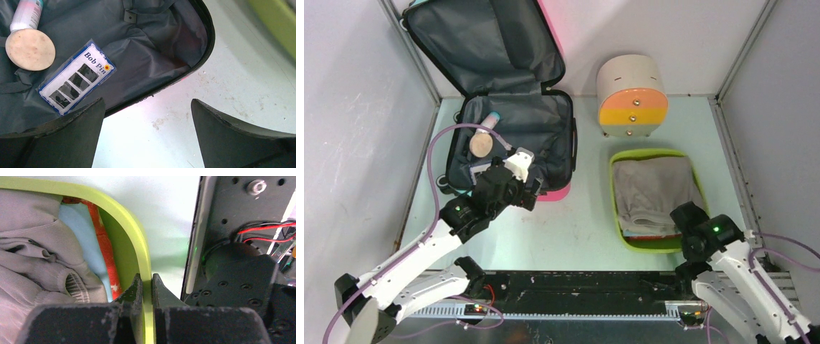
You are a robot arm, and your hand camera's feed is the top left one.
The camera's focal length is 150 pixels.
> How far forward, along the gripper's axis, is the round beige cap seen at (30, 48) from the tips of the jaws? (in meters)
0.179
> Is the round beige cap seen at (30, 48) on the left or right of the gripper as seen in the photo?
left
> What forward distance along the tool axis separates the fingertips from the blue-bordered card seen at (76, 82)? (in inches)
5.2
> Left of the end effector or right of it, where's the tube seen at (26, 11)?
left
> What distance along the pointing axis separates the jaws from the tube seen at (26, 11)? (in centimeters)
26.2
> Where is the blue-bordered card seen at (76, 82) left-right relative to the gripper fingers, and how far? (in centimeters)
15.6 left
